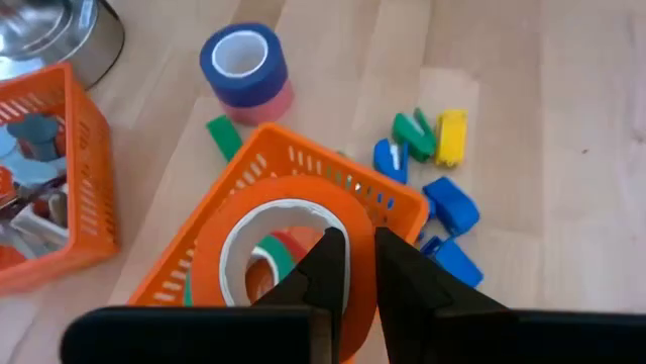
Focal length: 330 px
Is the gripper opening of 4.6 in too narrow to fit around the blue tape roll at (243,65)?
no
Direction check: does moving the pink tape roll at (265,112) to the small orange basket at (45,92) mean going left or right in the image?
left
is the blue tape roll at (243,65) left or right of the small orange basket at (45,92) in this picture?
right
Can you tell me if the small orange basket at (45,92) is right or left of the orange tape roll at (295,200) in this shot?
left
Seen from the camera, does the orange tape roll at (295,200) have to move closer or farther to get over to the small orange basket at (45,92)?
farther
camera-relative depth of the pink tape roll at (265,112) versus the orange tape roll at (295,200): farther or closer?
farther
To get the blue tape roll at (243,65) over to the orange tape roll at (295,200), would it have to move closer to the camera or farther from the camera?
closer
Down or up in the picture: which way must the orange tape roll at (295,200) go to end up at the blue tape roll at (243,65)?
up
